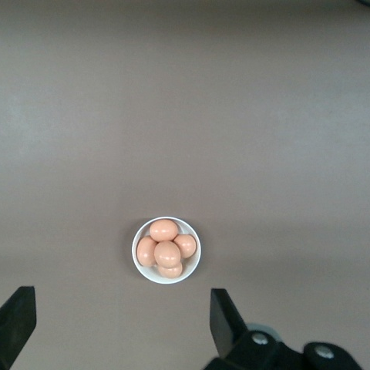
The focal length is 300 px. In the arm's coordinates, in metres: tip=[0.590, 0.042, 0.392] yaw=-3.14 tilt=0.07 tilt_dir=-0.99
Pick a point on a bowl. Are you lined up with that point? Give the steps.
Bowl: at (166, 251)
Spot straight below the gripper: (145, 206)
Offset right in the image ≈ 0.036 m
Offset up in the image ≈ -0.067 m
Image right, in the arm's axes = (cos(yaw), sin(yaw)) = (cos(-3.14), sin(-3.14)) = (-1.000, -0.002)
Image up, in the arm's axes = (-sin(yaw), cos(yaw)) = (0.002, -1.000)
Move = offset right * image right + offset up * image up = 0.036 * (-1.000, -0.002) + (-0.067) * (0.002, -1.000) = (-0.036, 0.067) m
Goal = tip + move = (0.590, 0.042) + (-0.036, 0.067) = (0.554, 0.109) m
Length of the move = sqrt((-0.036)^2 + 0.067^2) = 0.076 m
Lined up (within 0.02 m)? 0.076 >= 0.02, so no
